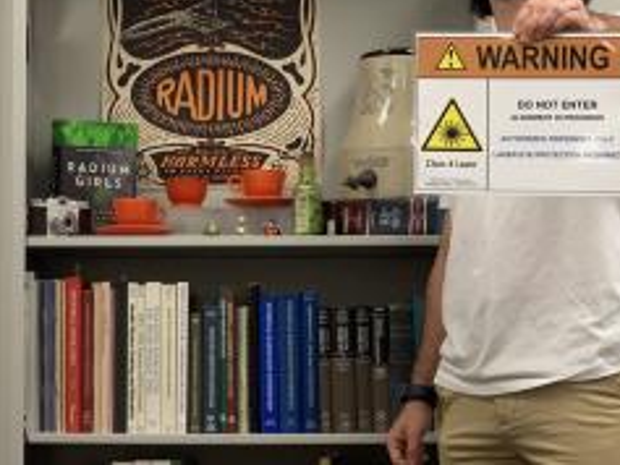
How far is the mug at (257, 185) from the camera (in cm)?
301.2
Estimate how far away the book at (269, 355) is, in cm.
289.1
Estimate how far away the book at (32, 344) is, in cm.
288.7
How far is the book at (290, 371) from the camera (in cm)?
289.3
